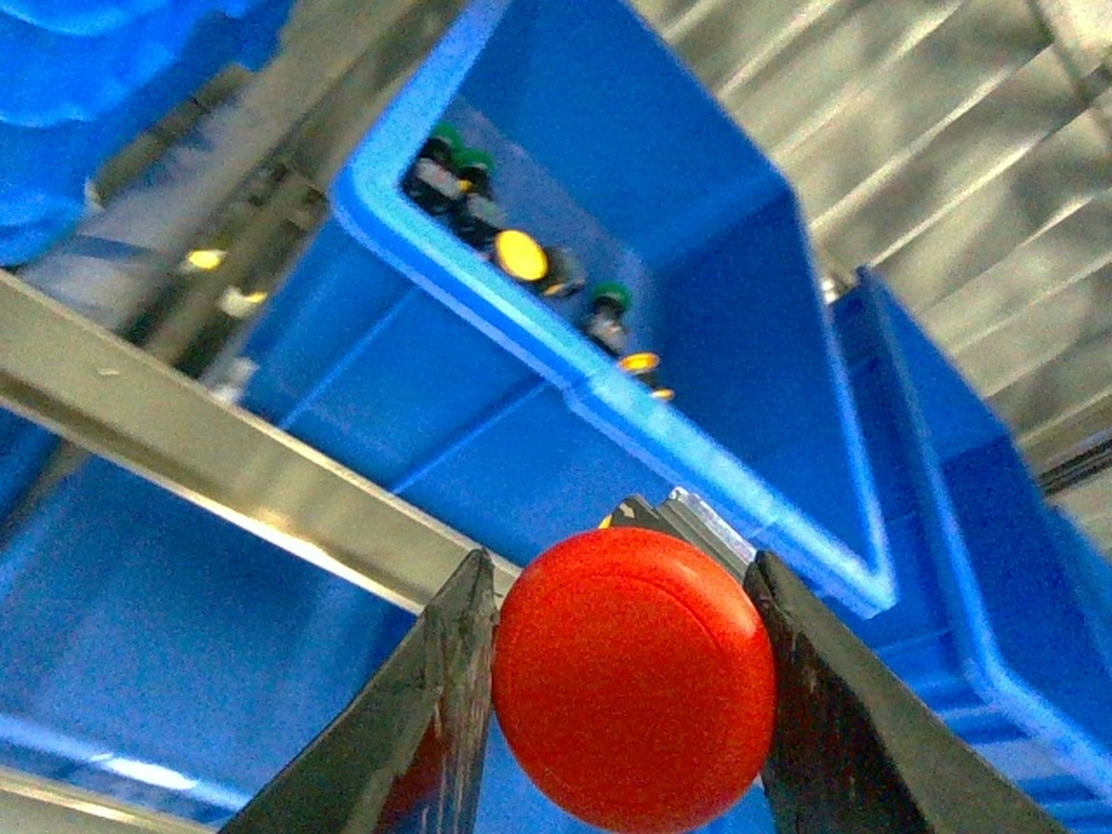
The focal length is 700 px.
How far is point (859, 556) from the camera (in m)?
0.408
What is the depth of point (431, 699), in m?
0.069
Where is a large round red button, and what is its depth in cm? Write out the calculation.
Position in the image: (635, 678)
Opposite edges: (493, 686), (773, 648)
Span in pixels = √((773 - 493)² + (686 - 648)²) = 283 px
Physical span ≈ 3.4 cm
Depth = focal length × physical span / span in pixels = 700 × 3.4 / 283 = 8.4 cm
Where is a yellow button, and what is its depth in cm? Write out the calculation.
Position in the image: (520, 259)
Opposite edges: (498, 234), (541, 277)
Span in pixels = √((541 - 498)² + (277 - 234)²) = 61 px
Physical span ≈ 4.9 cm
Depth = focal length × physical span / span in pixels = 700 × 4.9 / 61 = 56.2 cm
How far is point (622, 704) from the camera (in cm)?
8.1
